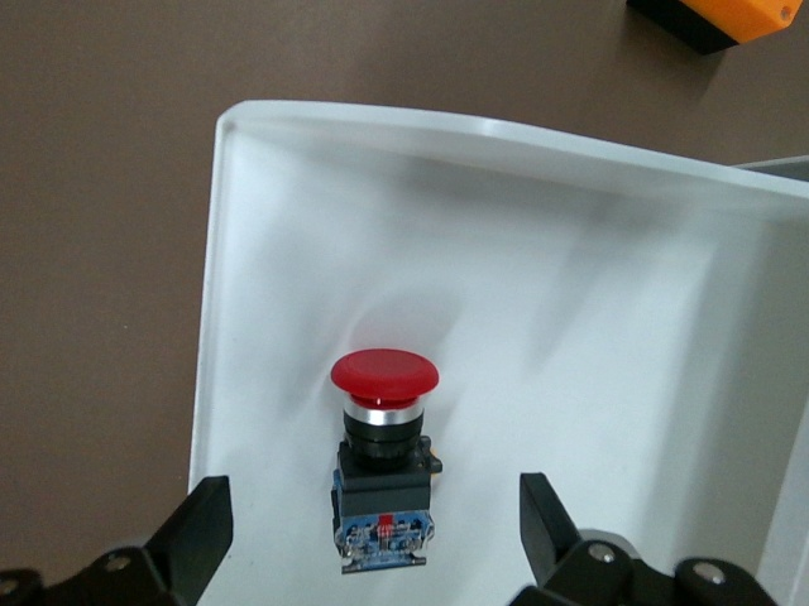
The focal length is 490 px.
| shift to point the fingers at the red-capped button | right by 2 mm and up by 35 mm |
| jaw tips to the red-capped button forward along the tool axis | 6 mm |
